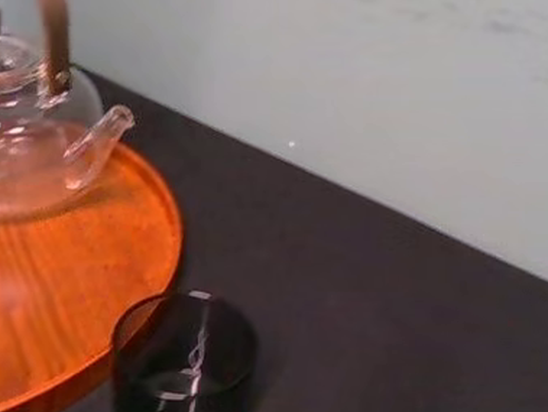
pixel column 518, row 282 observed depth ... 43 cm
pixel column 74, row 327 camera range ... 32 cm
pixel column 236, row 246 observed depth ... 41 cm
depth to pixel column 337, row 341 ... 35 cm
